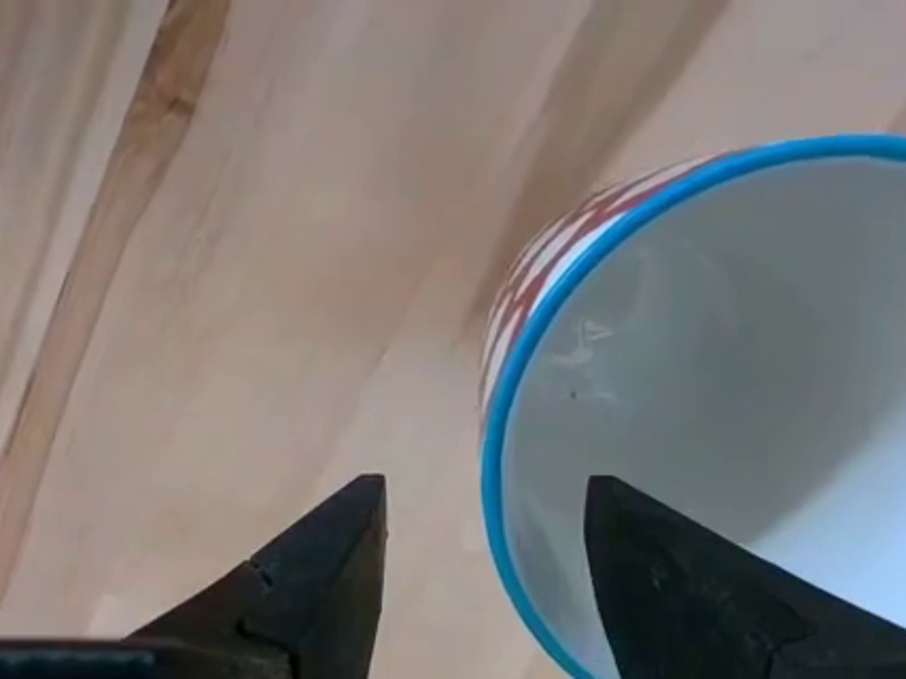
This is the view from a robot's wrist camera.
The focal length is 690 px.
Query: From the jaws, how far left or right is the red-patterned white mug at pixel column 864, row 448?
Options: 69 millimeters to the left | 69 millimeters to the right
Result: 69 millimeters to the right
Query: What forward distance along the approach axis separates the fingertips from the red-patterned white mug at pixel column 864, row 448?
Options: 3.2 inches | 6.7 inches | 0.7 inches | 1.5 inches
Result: 0.7 inches
